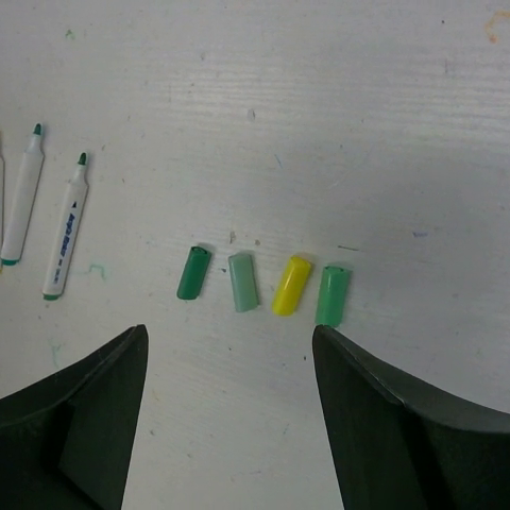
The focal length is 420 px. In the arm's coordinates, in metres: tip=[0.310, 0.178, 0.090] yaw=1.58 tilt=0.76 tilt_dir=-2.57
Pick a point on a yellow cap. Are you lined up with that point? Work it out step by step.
Yellow cap: at (294, 276)
Spot straight below the gripper: (295, 265)
Gap right in the picture ≈ 0.001 m
Gap up in the picture ≈ -0.006 m
Picture right, in the arm's axes = (cos(yaw), sin(yaw)) = (cos(1.58), sin(1.58)) = (-0.009, 1.000)
Picture up, in the arm's axes = (-sin(yaw), cos(yaw)) = (-1.000, -0.009)
Move = gap right × picture right + gap up × picture up = 0.001 × (-0.009, 1.000) + (-0.006) × (-1.000, -0.009) = (0.006, 0.001) m
Goal = tip + move = (0.310, 0.178) + (0.006, 0.001) = (0.316, 0.179) m
Length of the move = √(0.006² + 0.001²) = 0.006 m
Lined up (within 0.02 m)? 0.006 < 0.02, so yes
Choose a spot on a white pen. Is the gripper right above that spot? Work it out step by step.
White pen: at (78, 188)
Spot straight below the gripper: (295, 265)
Gap right in the picture ≈ -0.146 m
Gap up in the picture ≈ 0.033 m
Picture right, in the arm's axes = (cos(yaw), sin(yaw)) = (cos(1.58), sin(1.58)) = (-0.009, 1.000)
Picture up, in the arm's axes = (-sin(yaw), cos(yaw)) = (-1.000, -0.009)
Move = gap right × picture right + gap up × picture up = -0.146 × (-0.009, 1.000) + 0.033 × (-1.000, -0.009) = (-0.032, -0.146) m
Goal = tip + move = (0.310, 0.178) + (-0.032, -0.146) = (0.278, 0.032) m
Length of the move = √((-0.032)² + (-0.146)²) = 0.149 m
Lined up (within 0.02 m)? 0.149 ≥ 0.02, so no
